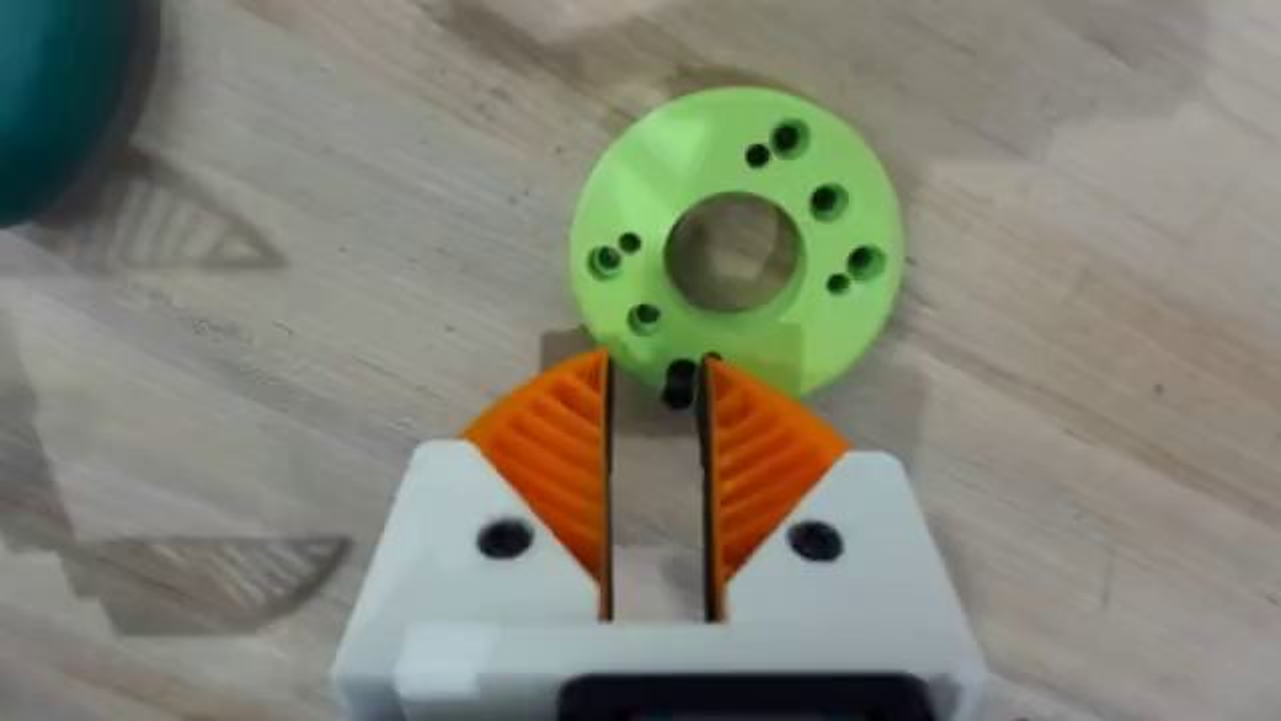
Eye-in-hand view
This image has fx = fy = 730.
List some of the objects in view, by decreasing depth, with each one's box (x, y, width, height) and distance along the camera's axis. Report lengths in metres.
1. green plastic ring: [570, 88, 335, 307], 0.192 m
2. dark teal round object: [0, 0, 136, 228], 0.189 m

